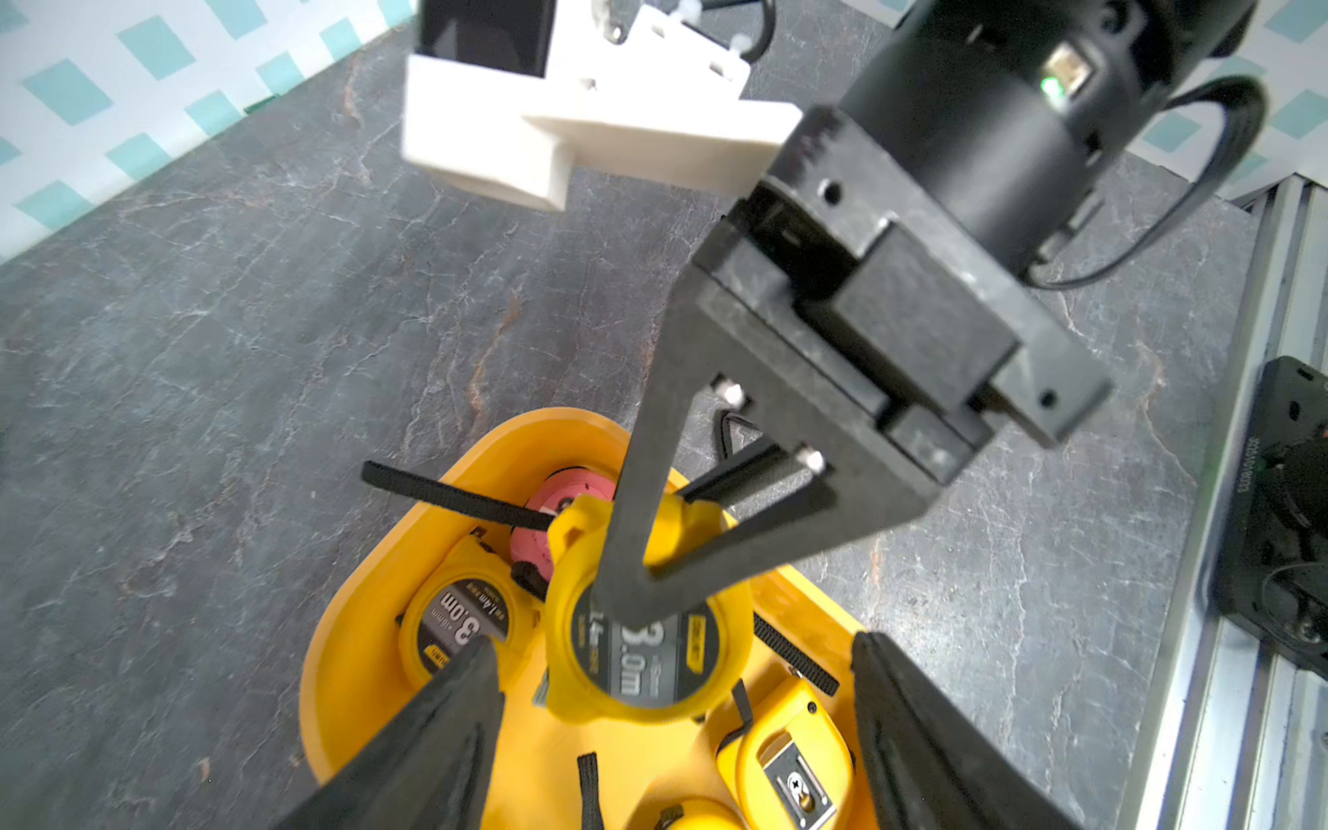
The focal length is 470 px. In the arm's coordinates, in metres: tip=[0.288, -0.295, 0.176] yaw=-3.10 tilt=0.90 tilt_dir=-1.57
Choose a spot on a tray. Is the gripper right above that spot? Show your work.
Tray: pixel (337, 683)
Going straight down, the gripper lands at: (665, 656)
Offset right in the picture: about -0.126 m
Offset up in the picture: about -0.012 m
Picture right, in the arm's axes = (cos(yaw), sin(yaw)) = (cos(-3.10), sin(-3.10)) = (-0.999, -0.042)
Picture up, in the arm's axes = (-sin(yaw), cos(yaw)) = (0.042, -0.999)
Move = offset right * picture right + offset up * picture up = -0.126 * (-0.999, -0.042) + (-0.012) * (0.042, -0.999) = (0.125, 0.017) m
New position = tip + move = (0.288, -0.295) + (0.125, 0.017) = (0.413, -0.278) m
Distance to move = sqrt(0.125^2 + 0.017^2) = 0.126 m
Lined up (within 0.02 m)? 0.126 >= 0.02, so no
